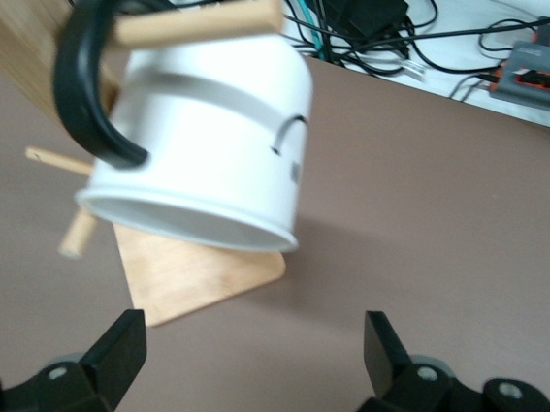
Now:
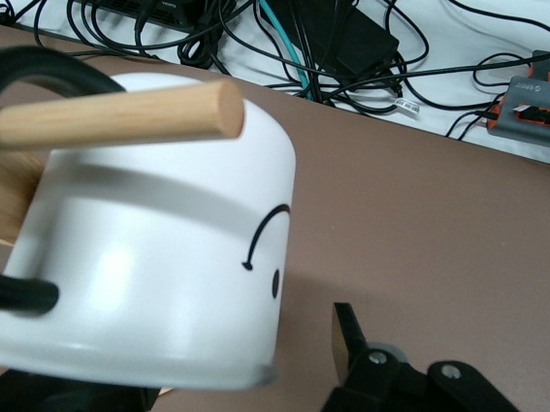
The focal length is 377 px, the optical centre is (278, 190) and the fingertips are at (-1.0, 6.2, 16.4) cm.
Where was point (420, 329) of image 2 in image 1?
[414, 268]
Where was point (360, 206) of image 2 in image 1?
[366, 159]
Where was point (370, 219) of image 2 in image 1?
[375, 171]
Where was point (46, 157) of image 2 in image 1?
[122, 76]
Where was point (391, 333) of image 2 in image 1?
[389, 271]
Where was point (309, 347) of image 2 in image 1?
[318, 282]
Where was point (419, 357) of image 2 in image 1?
[412, 291]
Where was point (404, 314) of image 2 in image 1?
[401, 255]
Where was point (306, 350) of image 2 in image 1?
[315, 284]
